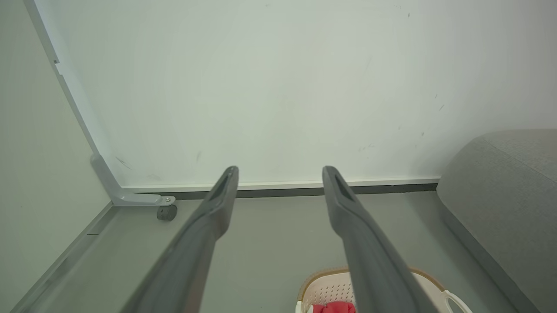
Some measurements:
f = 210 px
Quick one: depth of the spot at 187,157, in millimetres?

700 millimetres.

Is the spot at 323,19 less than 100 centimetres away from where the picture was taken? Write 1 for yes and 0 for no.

1

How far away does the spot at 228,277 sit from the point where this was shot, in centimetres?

55.6 centimetres.

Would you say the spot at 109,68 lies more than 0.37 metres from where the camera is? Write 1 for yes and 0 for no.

1

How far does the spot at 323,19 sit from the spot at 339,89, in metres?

0.179 metres.

